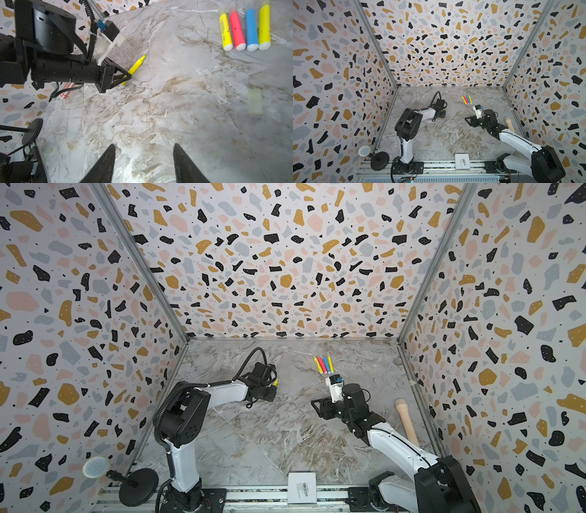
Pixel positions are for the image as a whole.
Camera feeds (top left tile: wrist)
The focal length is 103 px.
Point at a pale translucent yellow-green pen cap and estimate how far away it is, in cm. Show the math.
Pixel: (254, 101)
Edges: (253, 88), (255, 116)
Size in the image = sqrt((255 - 253)^2 + (116 - 88)^2) = 28 px
True size: about 4.5 cm
Depth = focal length * true size / size in the image = 103 * 4.5 / 28 = 16.6 cm
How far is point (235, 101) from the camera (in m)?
0.18
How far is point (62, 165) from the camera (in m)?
0.31
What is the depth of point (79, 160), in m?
0.29
